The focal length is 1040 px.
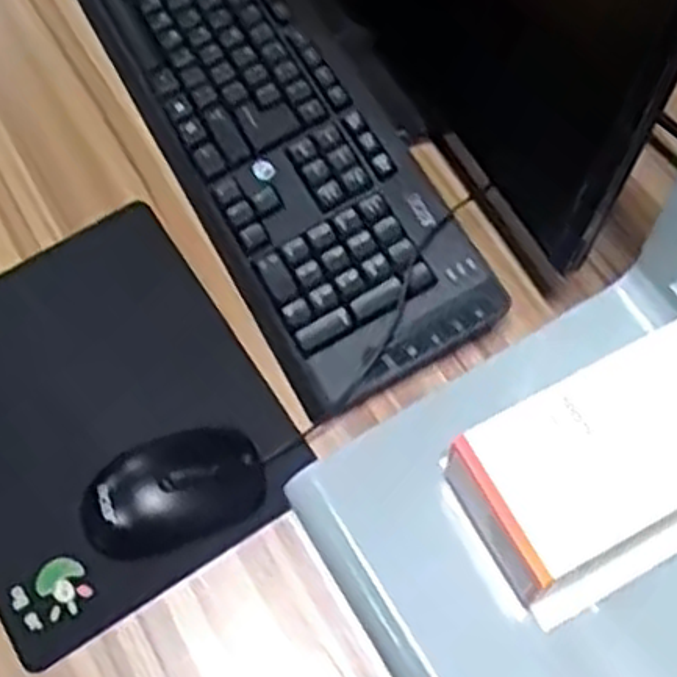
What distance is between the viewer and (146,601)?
2.008 feet

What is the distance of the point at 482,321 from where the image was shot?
2.125ft

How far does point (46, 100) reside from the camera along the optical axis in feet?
2.569

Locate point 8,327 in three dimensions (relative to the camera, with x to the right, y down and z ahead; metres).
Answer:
(-0.230, -0.008, 0.722)

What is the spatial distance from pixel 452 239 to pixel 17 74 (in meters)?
0.355

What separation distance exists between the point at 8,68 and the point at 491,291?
40.2 cm

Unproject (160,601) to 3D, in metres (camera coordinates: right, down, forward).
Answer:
(-0.104, 0.153, 0.615)

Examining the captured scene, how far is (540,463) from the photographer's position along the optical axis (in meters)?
0.510

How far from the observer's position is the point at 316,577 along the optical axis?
0.636 m

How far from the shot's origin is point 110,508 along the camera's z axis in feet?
1.991

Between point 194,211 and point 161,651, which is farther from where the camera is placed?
point 194,211

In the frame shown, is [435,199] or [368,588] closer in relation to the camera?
[368,588]

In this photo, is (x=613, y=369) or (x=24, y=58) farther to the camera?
(x=24, y=58)

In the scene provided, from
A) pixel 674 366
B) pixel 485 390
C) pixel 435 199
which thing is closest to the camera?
pixel 674 366

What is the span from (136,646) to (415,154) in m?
0.359

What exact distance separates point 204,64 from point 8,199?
0.193 metres

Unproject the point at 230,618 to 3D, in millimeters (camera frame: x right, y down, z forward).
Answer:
(-64, 167, 629)

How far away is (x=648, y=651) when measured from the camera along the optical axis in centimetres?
60.2

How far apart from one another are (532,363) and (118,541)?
0.863 ft

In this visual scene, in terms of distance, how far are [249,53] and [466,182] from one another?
7.54 inches

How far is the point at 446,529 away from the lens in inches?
23.63

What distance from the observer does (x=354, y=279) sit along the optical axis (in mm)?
657

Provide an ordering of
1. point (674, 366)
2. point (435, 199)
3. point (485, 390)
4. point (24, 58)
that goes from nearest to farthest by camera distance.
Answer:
point (674, 366)
point (485, 390)
point (435, 199)
point (24, 58)
